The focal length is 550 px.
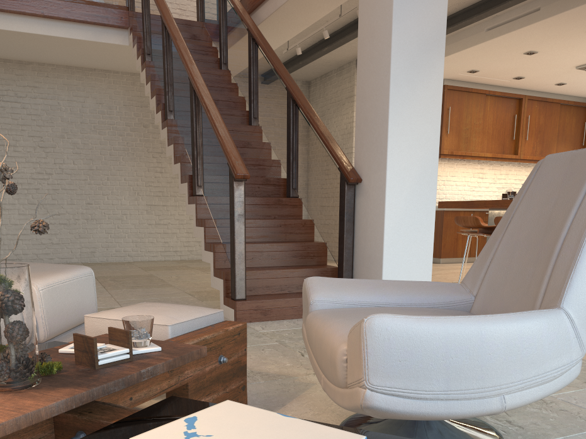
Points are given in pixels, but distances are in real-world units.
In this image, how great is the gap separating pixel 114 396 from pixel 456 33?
720 cm

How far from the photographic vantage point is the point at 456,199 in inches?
381

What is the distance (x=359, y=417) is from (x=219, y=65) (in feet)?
19.2

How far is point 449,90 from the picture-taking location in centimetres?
902

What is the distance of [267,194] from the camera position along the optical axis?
5322 mm

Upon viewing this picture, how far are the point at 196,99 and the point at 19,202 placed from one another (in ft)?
15.6

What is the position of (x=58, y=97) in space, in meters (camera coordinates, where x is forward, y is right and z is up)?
(8.52, -3.42, 1.74)

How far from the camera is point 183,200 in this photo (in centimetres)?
928

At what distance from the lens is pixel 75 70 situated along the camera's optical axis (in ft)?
28.3

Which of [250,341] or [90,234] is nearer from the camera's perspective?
[250,341]

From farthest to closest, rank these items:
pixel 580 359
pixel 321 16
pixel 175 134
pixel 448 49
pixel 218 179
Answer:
pixel 448 49
pixel 321 16
pixel 175 134
pixel 218 179
pixel 580 359

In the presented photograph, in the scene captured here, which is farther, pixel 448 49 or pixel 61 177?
pixel 61 177

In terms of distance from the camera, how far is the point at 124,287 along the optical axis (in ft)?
19.1

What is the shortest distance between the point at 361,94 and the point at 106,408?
3.44 m

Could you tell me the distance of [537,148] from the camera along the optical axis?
9.84 meters

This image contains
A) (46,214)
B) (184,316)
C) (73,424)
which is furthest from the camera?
(46,214)

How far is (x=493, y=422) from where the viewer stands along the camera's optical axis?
78.5 inches

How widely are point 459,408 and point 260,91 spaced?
5016 millimetres

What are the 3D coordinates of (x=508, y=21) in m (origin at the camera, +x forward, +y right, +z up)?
(6.88, 2.48, 2.23)

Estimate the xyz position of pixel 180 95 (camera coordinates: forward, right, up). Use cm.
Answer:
(536, -103, 111)

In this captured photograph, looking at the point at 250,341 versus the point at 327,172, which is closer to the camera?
the point at 250,341

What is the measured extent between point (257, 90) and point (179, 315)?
4419 millimetres

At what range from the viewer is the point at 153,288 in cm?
574
